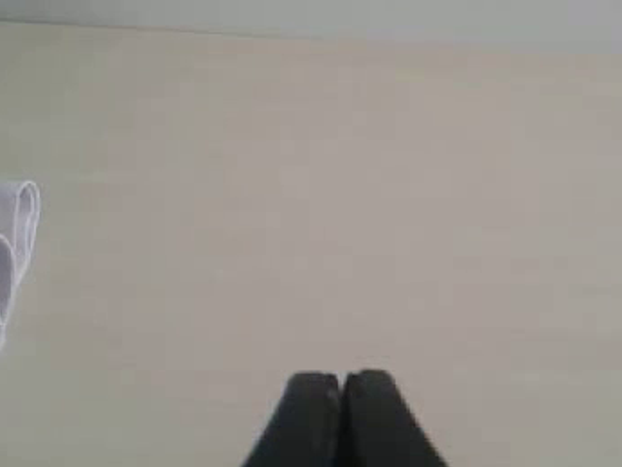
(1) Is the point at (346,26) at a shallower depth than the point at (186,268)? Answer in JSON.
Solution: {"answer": false}
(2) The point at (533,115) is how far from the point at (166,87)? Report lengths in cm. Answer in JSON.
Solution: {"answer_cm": 25.3}
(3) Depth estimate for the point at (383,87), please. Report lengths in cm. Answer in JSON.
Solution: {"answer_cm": 62.5}
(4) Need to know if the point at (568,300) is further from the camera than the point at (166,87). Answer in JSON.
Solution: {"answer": false}
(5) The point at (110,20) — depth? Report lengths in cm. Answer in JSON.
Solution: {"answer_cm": 70.2}
